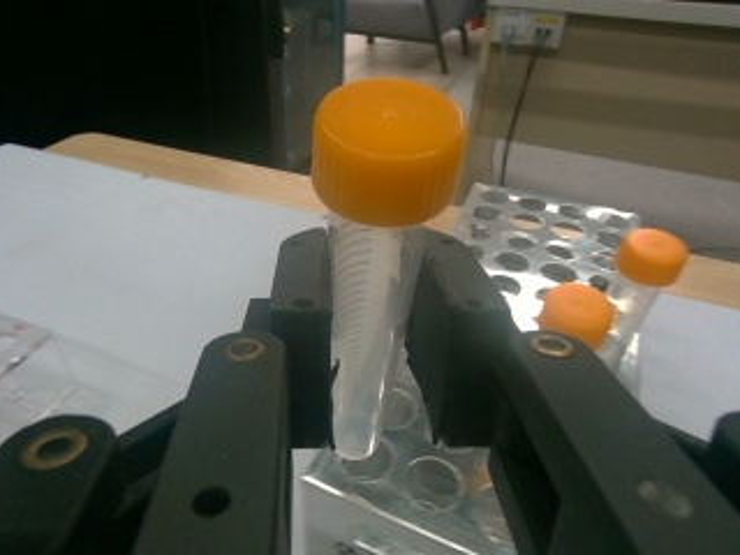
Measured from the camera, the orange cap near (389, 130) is 2.4 inches away.
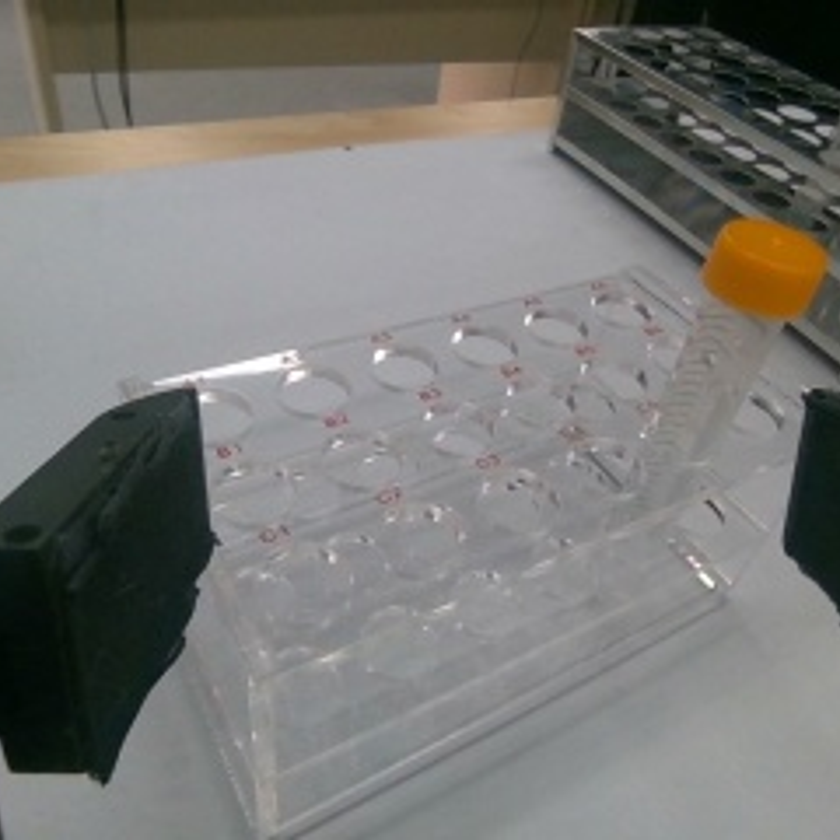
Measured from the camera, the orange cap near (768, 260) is 5.5 inches away.
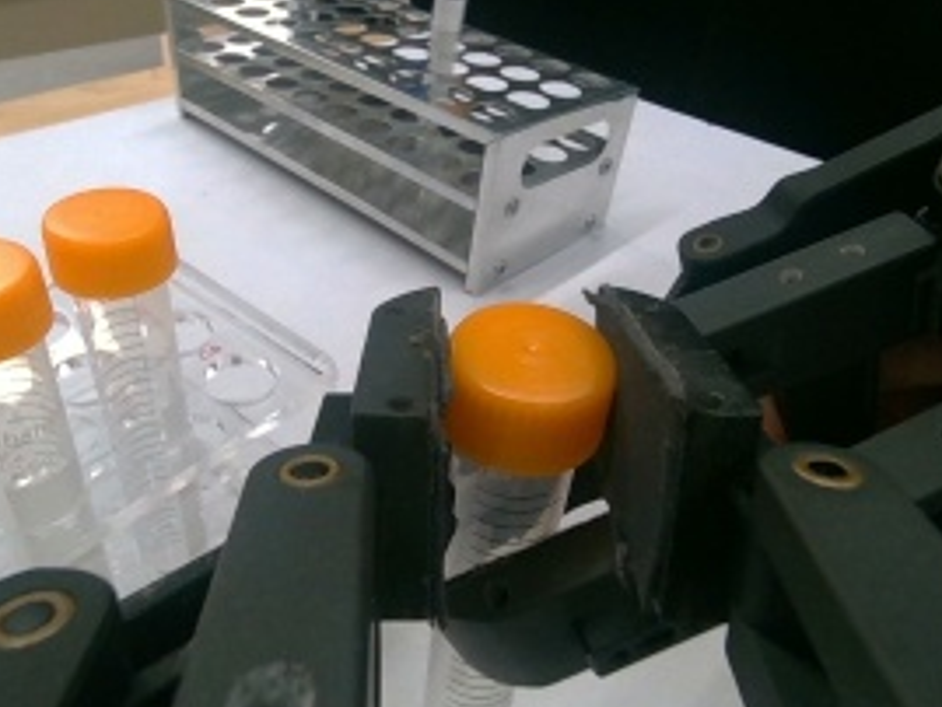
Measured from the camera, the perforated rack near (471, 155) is 12.6 inches away.
